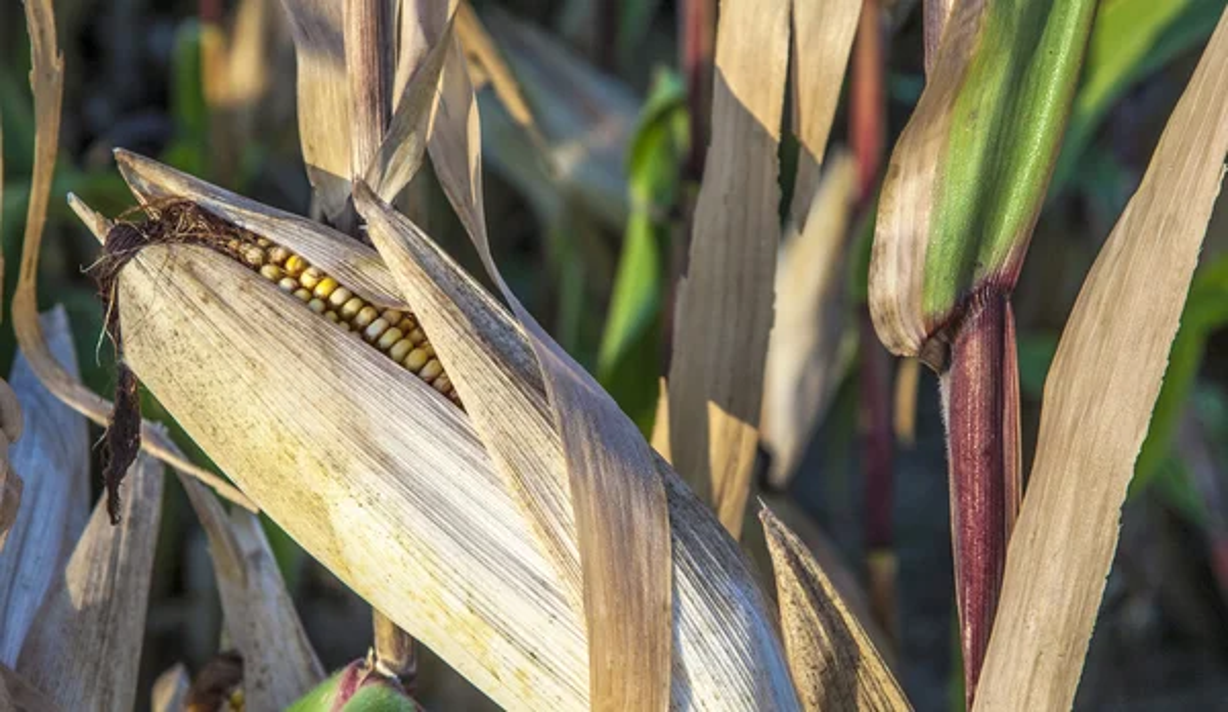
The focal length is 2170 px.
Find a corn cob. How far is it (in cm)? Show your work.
Location: (346, 309)
Edges: (232, 238), (459, 399)
Size in the image = sqrt((459 - 232)^2 + (399 - 238)^2) = 278 px
Actual size: about 6.1 cm
Distance = focal length * actual size / size in the image = 2170 * 6.1 / 278 = 47.6 cm
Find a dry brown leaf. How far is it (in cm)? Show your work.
Location: (807, 322)
Edges: (778, 485), (840, 154)
Size in the image = sqrt((840 - 778)^2 + (485 - 154)^2) = 337 px
Actual size: about 13.9 cm
Distance = focal length * actual size / size in the image = 2170 * 13.9 / 337 = 89.5 cm
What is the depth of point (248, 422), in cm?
46.4
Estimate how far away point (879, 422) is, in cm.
79.0
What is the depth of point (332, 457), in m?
0.458
